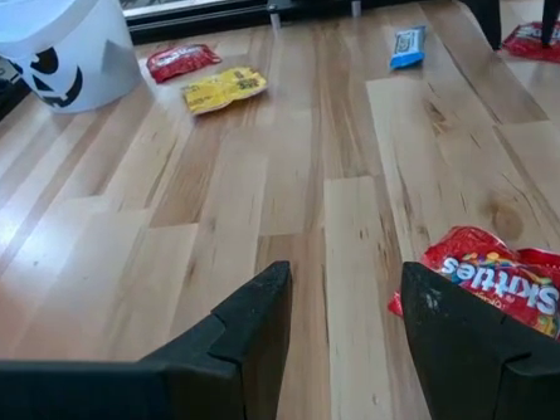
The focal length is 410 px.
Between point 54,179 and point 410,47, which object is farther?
point 410,47

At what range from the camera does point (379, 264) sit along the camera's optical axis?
0.232 m

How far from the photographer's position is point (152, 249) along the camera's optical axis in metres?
0.280

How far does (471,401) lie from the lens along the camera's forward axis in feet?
0.218

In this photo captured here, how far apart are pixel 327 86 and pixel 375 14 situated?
0.189 meters

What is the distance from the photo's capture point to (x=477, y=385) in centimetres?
6.5

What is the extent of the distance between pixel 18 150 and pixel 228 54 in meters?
0.250

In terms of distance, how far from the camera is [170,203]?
1.028ft

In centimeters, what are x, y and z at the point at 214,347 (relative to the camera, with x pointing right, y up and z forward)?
(-1.0, -2.1, 6.3)

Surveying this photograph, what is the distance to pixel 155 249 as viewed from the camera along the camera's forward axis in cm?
28.0

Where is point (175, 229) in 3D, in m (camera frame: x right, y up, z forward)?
(-0.072, -0.014, 0.291)

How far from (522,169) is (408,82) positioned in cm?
15.3

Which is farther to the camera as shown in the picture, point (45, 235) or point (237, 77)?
point (237, 77)

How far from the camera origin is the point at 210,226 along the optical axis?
285mm

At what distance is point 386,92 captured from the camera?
37.0 cm

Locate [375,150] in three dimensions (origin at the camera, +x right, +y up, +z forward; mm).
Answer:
(74, 46, 310)

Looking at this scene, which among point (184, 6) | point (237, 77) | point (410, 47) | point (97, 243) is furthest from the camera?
point (184, 6)

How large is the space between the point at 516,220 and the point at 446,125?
111mm

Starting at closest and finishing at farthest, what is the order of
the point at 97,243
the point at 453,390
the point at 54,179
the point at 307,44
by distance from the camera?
the point at 453,390
the point at 97,243
the point at 54,179
the point at 307,44

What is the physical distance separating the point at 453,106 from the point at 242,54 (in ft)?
0.890

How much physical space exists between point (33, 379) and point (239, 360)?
28 mm

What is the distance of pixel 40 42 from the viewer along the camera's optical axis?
397mm

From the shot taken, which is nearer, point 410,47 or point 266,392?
point 266,392
